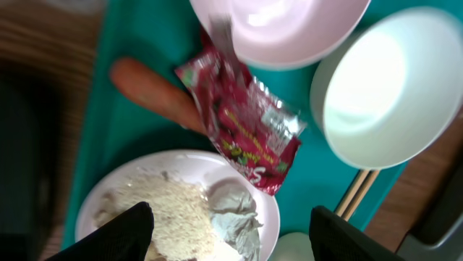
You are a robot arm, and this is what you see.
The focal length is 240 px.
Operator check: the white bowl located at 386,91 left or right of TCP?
right

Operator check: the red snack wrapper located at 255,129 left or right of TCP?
right

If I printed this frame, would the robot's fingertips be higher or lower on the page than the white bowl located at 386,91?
lower

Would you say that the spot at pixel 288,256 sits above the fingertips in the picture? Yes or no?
no

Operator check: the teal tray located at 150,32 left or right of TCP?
left

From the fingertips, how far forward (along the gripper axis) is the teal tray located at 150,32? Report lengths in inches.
4.7

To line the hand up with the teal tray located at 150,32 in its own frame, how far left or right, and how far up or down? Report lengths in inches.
2.4 left, 2.4 up

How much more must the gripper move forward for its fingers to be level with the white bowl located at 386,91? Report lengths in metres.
0.144

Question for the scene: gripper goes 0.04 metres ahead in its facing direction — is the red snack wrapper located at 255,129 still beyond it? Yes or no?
yes

